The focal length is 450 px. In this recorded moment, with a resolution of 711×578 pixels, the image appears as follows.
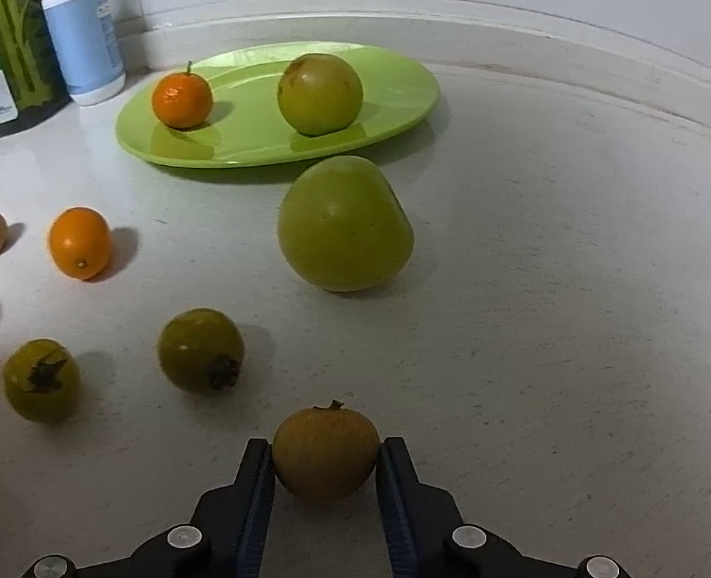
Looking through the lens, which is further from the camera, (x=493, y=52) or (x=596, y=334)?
(x=493, y=52)

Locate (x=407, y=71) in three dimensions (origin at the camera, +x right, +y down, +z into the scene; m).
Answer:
(0.040, -0.159, 0.305)

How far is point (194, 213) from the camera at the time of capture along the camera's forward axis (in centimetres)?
21.7

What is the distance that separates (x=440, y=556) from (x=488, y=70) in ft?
1.324

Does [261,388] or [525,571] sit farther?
[261,388]

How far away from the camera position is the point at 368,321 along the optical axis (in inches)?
6.61

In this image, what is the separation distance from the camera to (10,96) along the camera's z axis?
30.7 centimetres

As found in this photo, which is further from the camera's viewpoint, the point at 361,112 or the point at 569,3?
the point at 569,3

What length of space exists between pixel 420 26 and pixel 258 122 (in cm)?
18.9

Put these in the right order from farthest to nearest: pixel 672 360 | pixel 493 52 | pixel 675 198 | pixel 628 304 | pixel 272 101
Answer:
pixel 493 52
pixel 272 101
pixel 675 198
pixel 628 304
pixel 672 360

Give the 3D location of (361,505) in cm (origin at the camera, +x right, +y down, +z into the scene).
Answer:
(0.2, 6.2, 12.0)

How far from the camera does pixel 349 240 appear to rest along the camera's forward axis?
0.148 m

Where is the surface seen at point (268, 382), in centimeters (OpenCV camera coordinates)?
(-2.9, 3.2, 14.9)

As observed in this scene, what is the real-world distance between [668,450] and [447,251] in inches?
4.83

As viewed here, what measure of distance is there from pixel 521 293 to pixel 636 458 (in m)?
0.081

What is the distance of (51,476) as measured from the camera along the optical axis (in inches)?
4.73

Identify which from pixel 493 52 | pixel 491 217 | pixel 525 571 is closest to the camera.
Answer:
pixel 525 571

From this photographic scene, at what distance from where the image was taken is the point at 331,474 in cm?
10.4

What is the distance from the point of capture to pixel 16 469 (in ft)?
0.393

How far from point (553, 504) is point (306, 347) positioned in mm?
99

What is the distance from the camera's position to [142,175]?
0.248 metres

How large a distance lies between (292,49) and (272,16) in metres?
0.050

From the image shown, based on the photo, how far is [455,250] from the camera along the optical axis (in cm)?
19.6
